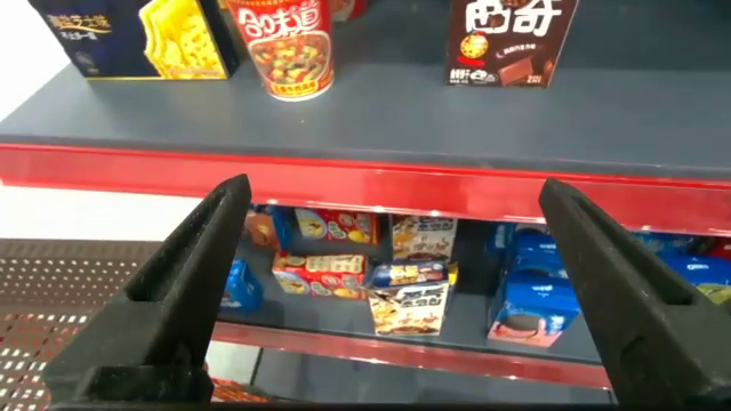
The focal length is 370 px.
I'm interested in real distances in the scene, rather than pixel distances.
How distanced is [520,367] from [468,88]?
45.3 centimetres

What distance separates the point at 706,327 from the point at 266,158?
0.28 meters

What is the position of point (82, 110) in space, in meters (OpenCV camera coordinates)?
(-0.260, -0.089, 0.347)

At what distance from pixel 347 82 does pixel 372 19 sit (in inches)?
4.50

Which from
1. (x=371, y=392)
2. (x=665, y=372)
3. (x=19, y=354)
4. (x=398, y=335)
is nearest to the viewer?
(x=665, y=372)

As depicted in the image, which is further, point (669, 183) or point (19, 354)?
point (19, 354)

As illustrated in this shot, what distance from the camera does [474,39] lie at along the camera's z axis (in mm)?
304

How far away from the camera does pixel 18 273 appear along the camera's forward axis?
1.059ft

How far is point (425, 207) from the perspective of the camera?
0.968 ft

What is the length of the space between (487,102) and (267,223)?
0.42 m

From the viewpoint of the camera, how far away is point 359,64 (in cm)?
36.9

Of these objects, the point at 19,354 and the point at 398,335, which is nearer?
the point at 19,354

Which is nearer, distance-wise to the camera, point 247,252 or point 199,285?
point 199,285

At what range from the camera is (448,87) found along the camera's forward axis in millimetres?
340

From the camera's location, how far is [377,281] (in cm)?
51.1

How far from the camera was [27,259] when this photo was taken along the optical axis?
31.3 cm

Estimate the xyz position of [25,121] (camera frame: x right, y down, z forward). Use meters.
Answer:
(-0.308, -0.077, 0.342)

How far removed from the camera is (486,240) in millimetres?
685

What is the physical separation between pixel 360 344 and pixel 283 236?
0.22 meters

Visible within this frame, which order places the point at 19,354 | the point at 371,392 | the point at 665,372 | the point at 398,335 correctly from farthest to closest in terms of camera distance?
the point at 371,392 > the point at 398,335 > the point at 19,354 > the point at 665,372

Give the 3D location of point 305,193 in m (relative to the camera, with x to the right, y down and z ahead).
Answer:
(-0.048, -0.011, 0.305)

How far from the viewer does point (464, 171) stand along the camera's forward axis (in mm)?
281

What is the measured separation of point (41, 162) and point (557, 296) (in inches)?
22.94
